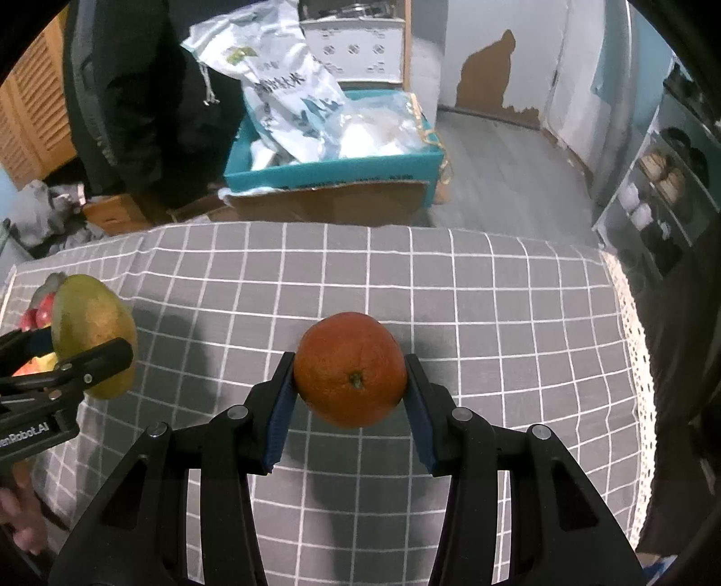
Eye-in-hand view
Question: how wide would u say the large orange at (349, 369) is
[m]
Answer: I'd say 0.042m.

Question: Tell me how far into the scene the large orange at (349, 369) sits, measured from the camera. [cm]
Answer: 8.6cm or so.

